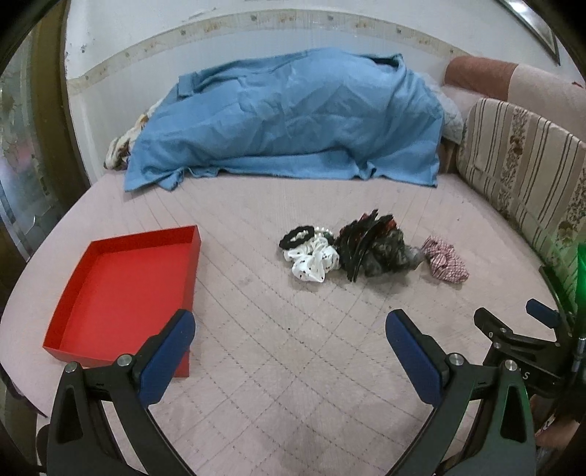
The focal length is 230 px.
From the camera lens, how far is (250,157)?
57.6 cm

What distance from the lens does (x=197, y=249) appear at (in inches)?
13.17

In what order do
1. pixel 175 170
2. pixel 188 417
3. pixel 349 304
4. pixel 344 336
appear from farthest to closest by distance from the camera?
pixel 175 170, pixel 349 304, pixel 344 336, pixel 188 417

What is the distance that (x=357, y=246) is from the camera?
285 mm

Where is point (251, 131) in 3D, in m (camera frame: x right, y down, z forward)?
(-0.105, -0.298, 0.532)

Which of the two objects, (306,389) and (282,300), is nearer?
(306,389)

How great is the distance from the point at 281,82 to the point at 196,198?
0.429 meters

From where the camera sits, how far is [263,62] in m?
0.638

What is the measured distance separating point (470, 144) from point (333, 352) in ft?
2.529

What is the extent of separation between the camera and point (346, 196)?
481 mm

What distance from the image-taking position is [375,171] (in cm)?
56.2

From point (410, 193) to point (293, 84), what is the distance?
0.433m

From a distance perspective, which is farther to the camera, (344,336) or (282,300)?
(282,300)

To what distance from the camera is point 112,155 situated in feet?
2.000

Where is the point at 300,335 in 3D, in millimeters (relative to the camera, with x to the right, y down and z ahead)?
(10, 101, 239)

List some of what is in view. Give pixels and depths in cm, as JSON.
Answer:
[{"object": "red tray", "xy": [125, 289], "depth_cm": 27.0}, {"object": "black scrunchie", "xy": [297, 236], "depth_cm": 33.7}, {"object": "pink quilted bedspread", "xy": [293, 348], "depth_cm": 22.7}, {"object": "blue blanket", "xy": [293, 117], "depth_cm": 51.7}, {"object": "white dotted scrunchie", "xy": [315, 262], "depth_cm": 28.7}, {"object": "dark grey scrunchie", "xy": [388, 256], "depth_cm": 27.3}]

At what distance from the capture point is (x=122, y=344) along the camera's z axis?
20.5 cm

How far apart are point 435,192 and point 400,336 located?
1.893 ft
